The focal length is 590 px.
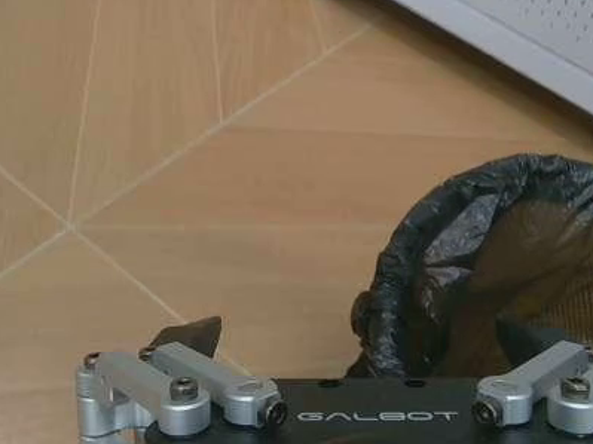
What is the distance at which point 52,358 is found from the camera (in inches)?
18.21

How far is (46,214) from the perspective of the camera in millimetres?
537

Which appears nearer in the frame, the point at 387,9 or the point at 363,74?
the point at 363,74

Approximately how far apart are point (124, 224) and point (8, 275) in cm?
10.3

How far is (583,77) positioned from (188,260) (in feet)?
1.679

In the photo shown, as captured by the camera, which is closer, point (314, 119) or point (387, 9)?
point (314, 119)

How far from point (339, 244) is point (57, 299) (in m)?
0.257

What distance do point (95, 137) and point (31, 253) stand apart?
14.6cm

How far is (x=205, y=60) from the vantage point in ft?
2.337

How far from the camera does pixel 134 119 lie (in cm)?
62.8

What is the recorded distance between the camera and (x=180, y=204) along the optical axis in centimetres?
57.3

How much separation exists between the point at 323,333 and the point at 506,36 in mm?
451

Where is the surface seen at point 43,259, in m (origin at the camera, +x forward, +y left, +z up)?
(0.511, 0.213, -0.031)

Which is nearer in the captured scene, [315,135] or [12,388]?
[12,388]

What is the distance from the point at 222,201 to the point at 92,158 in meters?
0.134

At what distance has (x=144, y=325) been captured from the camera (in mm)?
492

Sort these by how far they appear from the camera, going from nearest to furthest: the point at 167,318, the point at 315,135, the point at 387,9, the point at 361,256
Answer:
the point at 167,318, the point at 361,256, the point at 315,135, the point at 387,9

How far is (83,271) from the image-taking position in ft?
1.677

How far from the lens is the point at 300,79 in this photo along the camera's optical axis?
2.379 ft

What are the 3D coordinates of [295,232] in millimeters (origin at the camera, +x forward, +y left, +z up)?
(580, 1, -10)

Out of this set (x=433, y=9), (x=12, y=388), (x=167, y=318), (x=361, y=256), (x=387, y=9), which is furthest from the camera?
(x=387, y=9)

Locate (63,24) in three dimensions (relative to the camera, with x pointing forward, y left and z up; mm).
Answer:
(699, 277, 235)

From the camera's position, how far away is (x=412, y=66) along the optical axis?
0.791 m
